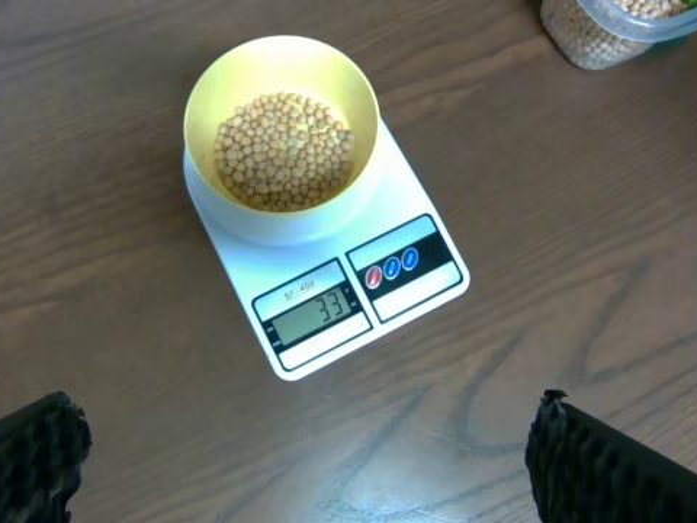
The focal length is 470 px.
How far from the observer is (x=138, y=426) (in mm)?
313

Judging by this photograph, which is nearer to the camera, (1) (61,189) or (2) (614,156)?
(1) (61,189)

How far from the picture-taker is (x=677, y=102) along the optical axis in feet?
1.319

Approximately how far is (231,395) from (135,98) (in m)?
0.249

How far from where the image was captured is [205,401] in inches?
12.60

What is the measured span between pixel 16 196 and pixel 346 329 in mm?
274

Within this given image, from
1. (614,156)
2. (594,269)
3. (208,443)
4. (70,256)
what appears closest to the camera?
(208,443)

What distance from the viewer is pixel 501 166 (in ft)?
1.239

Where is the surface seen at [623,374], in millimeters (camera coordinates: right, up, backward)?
(193, -80, -346)

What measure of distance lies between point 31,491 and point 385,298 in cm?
26.6

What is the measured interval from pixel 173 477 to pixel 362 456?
5.04 inches

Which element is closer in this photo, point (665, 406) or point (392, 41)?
point (665, 406)

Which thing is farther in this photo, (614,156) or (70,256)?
(614,156)

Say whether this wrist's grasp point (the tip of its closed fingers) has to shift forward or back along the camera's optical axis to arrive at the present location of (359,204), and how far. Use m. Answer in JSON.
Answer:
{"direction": "forward", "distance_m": 0.224}

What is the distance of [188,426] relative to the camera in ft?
1.035

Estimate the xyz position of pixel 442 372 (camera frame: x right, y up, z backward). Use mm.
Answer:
(65, -78, -337)

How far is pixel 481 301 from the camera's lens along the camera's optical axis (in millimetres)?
351

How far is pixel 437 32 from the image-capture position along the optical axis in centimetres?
40.3

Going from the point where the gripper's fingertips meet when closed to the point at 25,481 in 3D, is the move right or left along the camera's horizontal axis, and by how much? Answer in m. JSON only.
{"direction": "left", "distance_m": 0.045}

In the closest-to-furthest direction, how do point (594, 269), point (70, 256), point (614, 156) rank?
point (70, 256)
point (594, 269)
point (614, 156)

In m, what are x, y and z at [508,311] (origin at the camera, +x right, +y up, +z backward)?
(0.115, -0.036, -0.351)

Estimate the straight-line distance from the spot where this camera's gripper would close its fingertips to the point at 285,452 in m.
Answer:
0.244

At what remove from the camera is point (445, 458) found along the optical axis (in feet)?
1.062

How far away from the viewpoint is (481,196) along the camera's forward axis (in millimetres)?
371

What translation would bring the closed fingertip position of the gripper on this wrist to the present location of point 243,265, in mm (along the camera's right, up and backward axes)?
(-64, 31, -225)

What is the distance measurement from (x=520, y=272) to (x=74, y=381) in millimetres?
331

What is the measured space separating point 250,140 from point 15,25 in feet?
0.850
